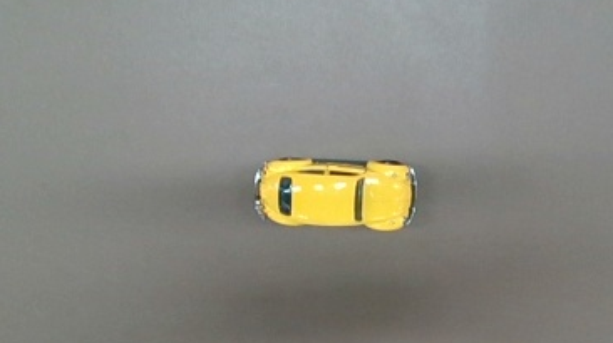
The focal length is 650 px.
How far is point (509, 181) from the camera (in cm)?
47.0
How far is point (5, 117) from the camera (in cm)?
45.8
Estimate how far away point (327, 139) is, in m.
0.463
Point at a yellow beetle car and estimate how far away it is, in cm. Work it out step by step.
Position in the image: (298, 189)
Endpoints: (254, 190), (413, 196)
Size in pixels = √((413 − 254)² + (196 − 190)²) = 159 px
Actual size ≈ 11.0 cm
Distance from the camera = focal length × actual size ÷ size in pixels = 650 × 11.0 ÷ 159 = 45.0 cm
